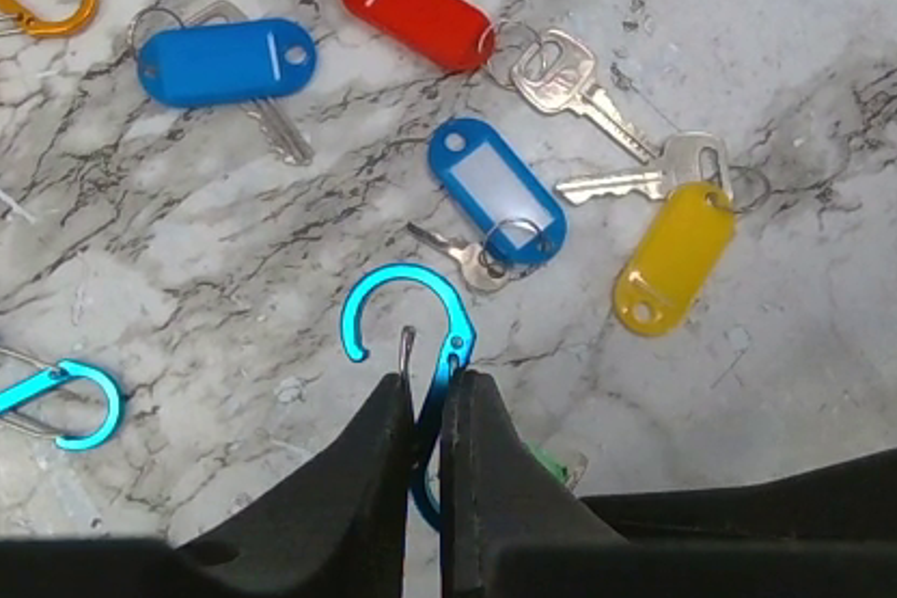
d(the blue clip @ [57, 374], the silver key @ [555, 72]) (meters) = 0.161
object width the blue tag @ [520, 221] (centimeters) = 2.1
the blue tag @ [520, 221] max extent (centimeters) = 4.9
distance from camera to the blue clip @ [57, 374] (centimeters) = 21.9
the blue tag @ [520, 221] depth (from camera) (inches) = 9.3
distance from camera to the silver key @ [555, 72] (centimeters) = 24.9
